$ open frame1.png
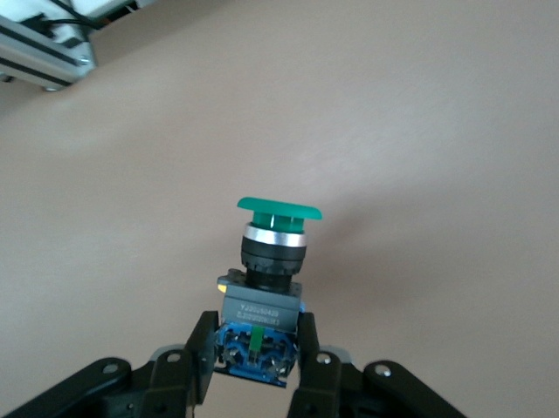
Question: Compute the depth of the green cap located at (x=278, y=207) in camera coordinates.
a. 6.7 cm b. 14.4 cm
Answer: b.

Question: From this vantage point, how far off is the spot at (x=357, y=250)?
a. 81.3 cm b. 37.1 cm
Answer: b.

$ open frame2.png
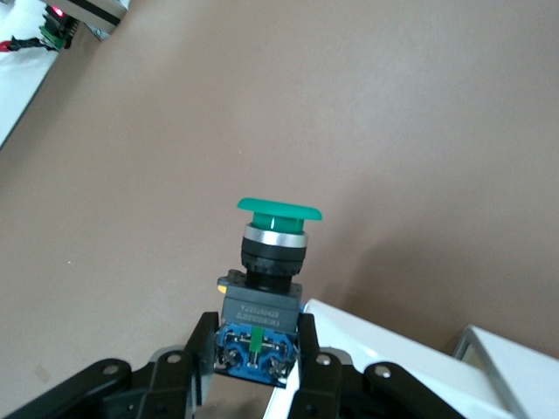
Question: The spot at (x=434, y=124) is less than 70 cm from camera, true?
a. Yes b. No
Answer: a.

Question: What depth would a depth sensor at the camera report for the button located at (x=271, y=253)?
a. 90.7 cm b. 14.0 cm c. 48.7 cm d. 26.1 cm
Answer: b.

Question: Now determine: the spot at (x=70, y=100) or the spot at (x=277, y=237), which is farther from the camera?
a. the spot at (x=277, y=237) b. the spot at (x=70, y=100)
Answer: b.

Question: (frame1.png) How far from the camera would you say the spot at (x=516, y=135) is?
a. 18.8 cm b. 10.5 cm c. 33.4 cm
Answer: c.

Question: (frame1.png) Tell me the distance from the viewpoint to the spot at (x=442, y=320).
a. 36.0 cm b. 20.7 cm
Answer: a.

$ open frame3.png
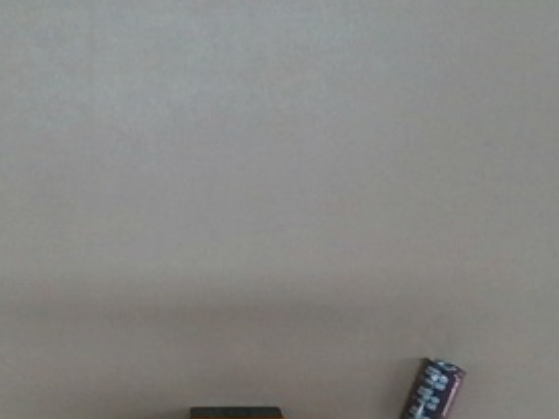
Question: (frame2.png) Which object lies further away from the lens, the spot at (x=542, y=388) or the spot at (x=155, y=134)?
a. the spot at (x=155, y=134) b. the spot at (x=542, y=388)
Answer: a.

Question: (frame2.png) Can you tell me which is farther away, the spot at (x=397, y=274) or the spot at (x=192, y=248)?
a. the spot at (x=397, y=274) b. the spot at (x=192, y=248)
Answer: b.

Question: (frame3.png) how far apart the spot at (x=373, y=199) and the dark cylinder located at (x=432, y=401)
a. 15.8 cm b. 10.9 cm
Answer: a.

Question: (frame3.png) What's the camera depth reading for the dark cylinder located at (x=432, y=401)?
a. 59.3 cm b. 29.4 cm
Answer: a.

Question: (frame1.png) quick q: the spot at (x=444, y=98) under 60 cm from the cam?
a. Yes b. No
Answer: a.

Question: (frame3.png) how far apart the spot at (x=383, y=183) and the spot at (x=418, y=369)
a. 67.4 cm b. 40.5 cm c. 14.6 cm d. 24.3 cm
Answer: c.

